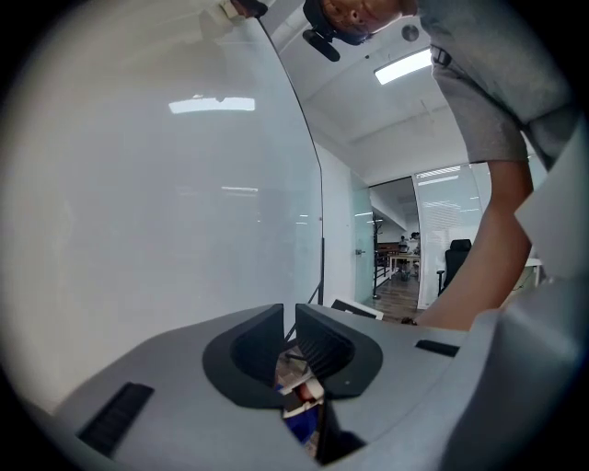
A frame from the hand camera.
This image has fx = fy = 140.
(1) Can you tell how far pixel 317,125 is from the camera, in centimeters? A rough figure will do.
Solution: About 201 cm
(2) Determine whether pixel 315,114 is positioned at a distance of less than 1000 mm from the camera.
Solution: No
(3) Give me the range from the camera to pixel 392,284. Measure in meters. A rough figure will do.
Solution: About 3.45 m
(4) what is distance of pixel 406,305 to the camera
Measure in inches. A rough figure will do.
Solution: About 79 in
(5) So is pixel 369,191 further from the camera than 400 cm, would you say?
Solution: No
